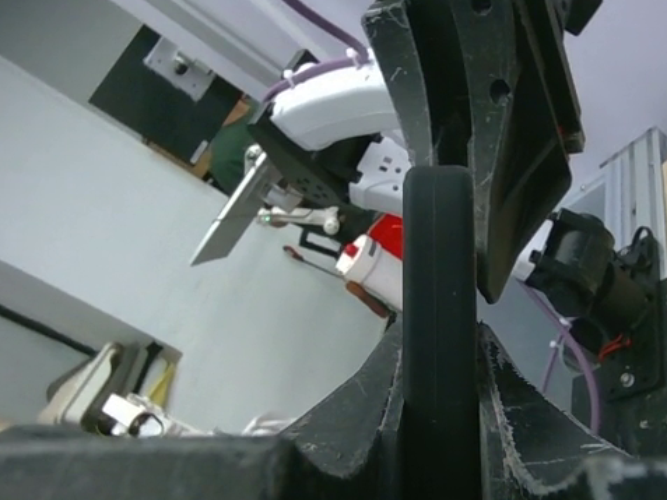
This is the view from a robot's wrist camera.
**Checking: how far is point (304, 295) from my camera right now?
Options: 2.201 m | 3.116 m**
3.116 m

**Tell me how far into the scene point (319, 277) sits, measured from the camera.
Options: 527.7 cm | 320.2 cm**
320.2 cm

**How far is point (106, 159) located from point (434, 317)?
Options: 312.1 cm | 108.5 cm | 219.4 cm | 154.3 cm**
312.1 cm

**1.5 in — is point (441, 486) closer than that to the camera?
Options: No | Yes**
No

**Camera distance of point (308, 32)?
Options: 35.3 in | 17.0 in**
35.3 in

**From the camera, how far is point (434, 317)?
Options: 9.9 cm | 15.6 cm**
9.9 cm

